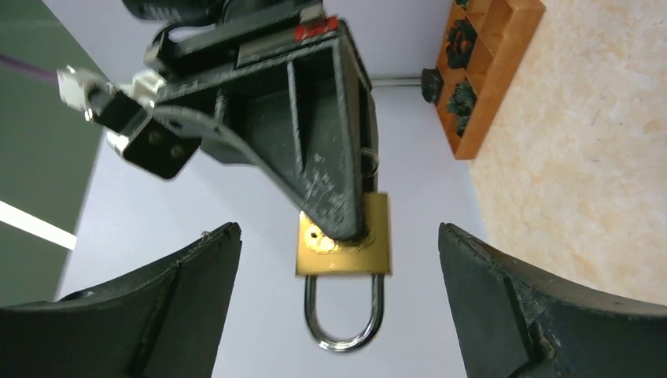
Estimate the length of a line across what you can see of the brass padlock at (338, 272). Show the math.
Real size: about 3.5 cm
Edges: (296, 272), (390, 272)
Size in the image = 390 - 296 = 94 px
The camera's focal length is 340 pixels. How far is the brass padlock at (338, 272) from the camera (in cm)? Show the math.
Distance = focal length * real size / size in the image = 340 * 3.5 / 94 = 12.7 cm
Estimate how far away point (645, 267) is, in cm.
38.2
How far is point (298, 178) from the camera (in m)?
0.13
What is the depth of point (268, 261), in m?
0.76
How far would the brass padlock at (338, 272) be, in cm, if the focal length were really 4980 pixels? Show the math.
Distance = focal length * real size / size in the image = 4980 * 3.5 / 94 = 185.4 cm
